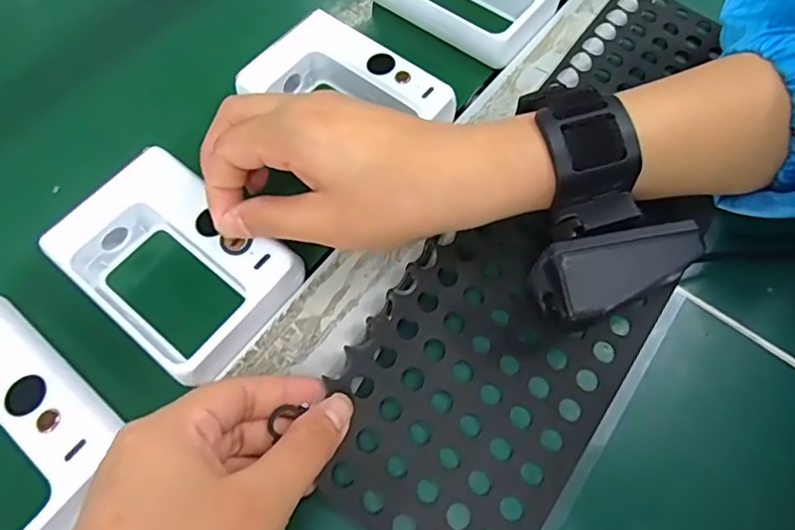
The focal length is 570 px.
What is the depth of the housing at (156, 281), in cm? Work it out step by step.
Endpoints: (97, 189), (258, 334)
True size ~ 9.5 cm
Size in pixels = sqrt((258 - 97)**2 + (334 - 189)**2) = 217 px
Distance = focal length * true size / size in pixels = 570 * 9.5 / 217 = 25.0 cm
